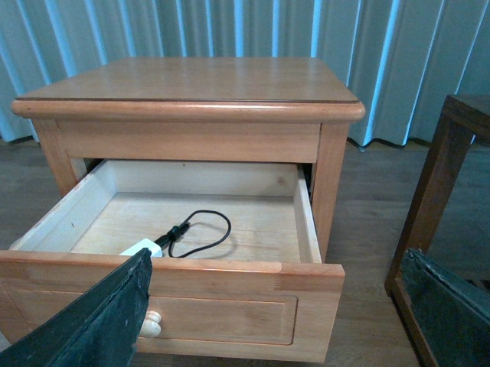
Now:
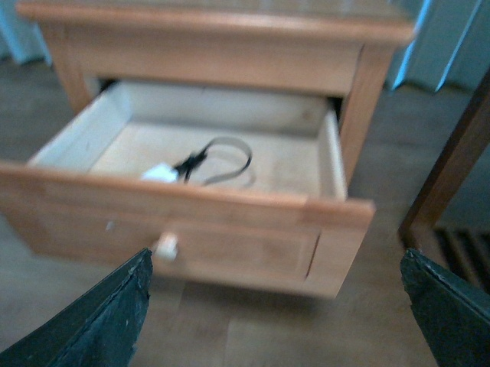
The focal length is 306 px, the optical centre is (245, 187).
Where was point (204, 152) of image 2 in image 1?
[186, 223]
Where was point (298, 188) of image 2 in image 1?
[278, 252]
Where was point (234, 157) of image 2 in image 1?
[215, 226]
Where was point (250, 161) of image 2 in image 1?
[231, 229]
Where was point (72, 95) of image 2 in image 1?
[59, 177]
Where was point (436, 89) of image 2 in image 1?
[402, 145]
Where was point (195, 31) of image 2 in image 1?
[174, 117]
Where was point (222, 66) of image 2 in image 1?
[200, 145]
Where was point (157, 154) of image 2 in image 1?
[141, 227]
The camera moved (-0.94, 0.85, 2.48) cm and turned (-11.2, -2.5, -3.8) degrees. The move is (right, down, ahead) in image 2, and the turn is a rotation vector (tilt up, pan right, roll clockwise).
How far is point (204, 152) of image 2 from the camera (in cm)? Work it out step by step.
In image 1: (186, 223)
Lens distortion: small
With the camera's turn undone = (186, 223) rotated by (11.2, 2.5, 3.8) degrees = (200, 159)
Disparity in y = 159 - 152 = 7 px, too small to triangulate
Depth by eye: about 47.0 cm
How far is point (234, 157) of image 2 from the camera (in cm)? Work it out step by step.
In image 1: (215, 226)
Lens distortion: small
With the camera's turn undone = (215, 226) rotated by (11.2, 2.5, 3.8) degrees = (228, 164)
Disparity in y = 164 - 157 = 7 px, too small to triangulate
Depth by eye: about 46.7 cm
